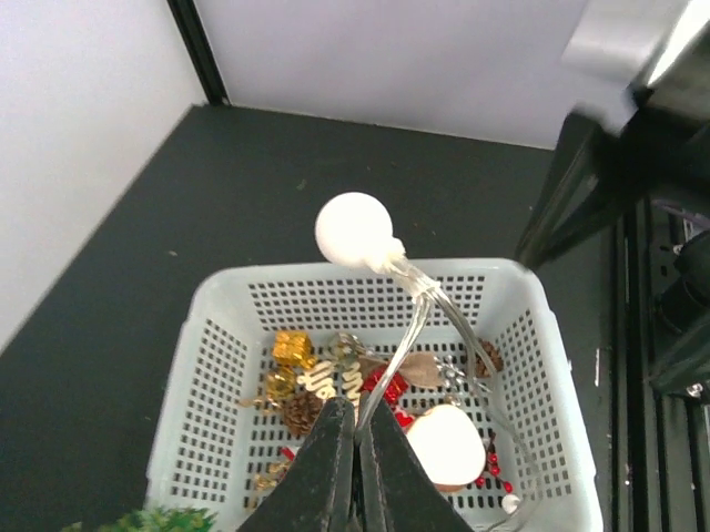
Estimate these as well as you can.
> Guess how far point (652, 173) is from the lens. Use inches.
In this image, the depth of point (652, 173) is roughly 8.4 in.
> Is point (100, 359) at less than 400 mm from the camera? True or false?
False
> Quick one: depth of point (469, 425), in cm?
From where the picture was taken, point (469, 425) is about 43.2 cm away.
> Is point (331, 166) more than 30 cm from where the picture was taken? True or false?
True
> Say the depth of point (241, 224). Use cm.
The estimated depth of point (241, 224) from the camera is 62.9 cm.
